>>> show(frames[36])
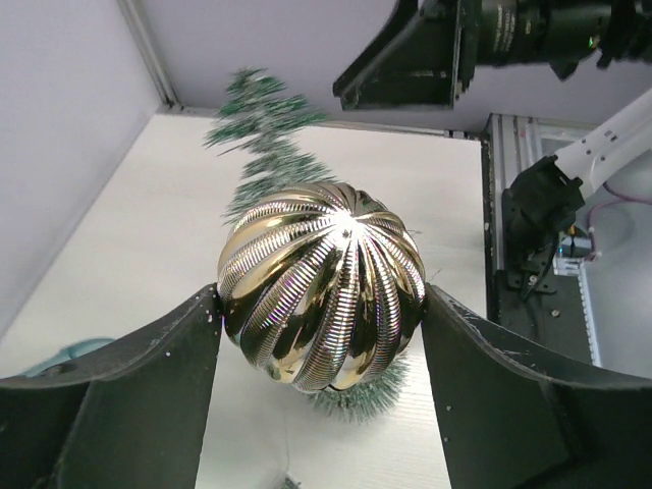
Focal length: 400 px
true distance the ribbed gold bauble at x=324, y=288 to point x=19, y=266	0.707 meters
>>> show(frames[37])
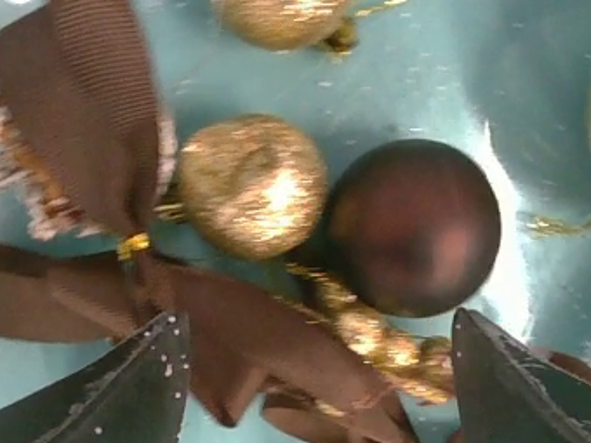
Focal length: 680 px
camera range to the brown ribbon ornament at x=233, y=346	0.169 meters
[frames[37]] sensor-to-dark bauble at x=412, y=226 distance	0.163 meters
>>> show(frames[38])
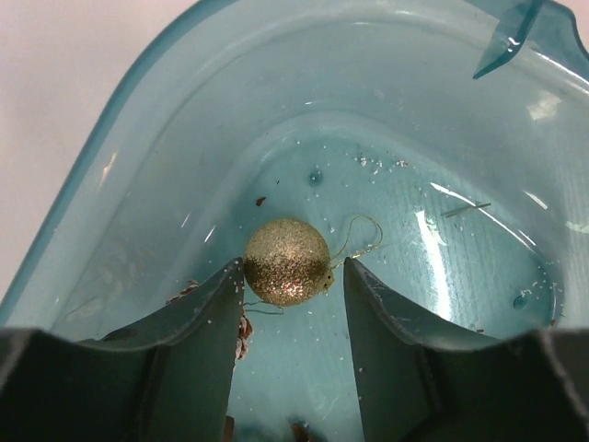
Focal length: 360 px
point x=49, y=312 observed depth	0.095 meters
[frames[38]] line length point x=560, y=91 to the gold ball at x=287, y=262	0.100 meters
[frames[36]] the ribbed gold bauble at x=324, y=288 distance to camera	0.124 meters
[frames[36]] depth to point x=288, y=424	0.502 meters
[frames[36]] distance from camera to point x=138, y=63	0.837 meters
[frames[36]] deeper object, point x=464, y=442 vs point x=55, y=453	point x=464, y=442
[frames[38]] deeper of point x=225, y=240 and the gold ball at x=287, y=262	point x=225, y=240
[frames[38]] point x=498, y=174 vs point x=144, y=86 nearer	point x=144, y=86
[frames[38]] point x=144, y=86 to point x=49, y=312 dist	0.065 meters
